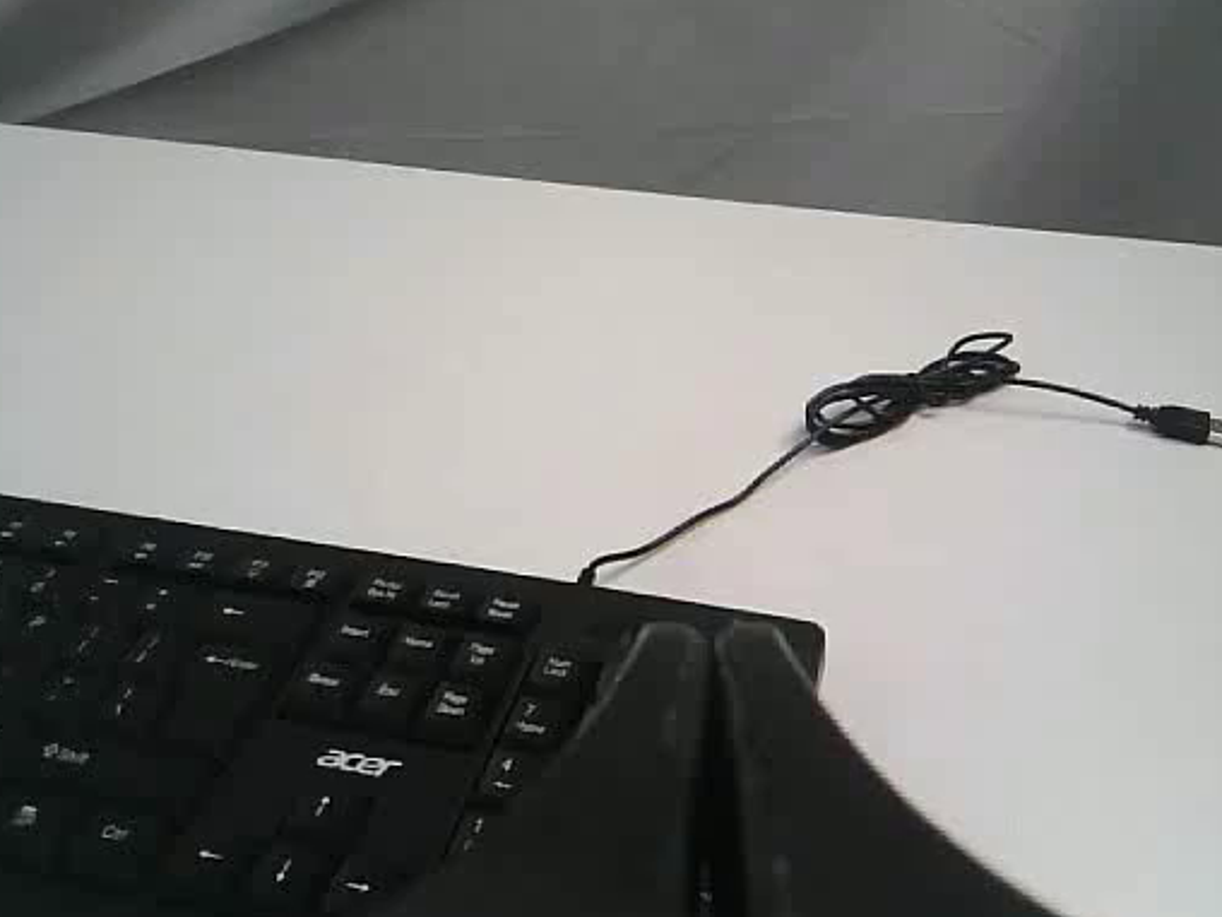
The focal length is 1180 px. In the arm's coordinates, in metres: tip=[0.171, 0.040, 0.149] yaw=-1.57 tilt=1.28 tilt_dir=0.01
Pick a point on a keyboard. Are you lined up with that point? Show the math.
Keyboard: at (212, 679)
Where the gripper would land, going straight down: below the image
Error right in the image ≈ -0.132 m
Error up in the image ≈ 0.148 m
Image right, in the arm's axes = (cos(yaw), sin(yaw)) = (cos(-1.57), sin(-1.57)) = (0.001, -1.000)
Image up, in the arm's axes = (-sin(yaw), cos(yaw)) = (1.000, 0.001)
Move = error right * image right + error up * image up = -0.132 * (0.001, -1.000) + 0.148 * (1.000, 0.001) = (0.148, 0.132) m
Target = tip + move = (0.171, 0.040) + (0.148, 0.132) = (0.319, 0.172) m
Distance to move = sqrt(0.148^2 + 0.132^2) = 0.198 m
Lined up (within 0.02 m)? 0.198 >= 0.02, so no
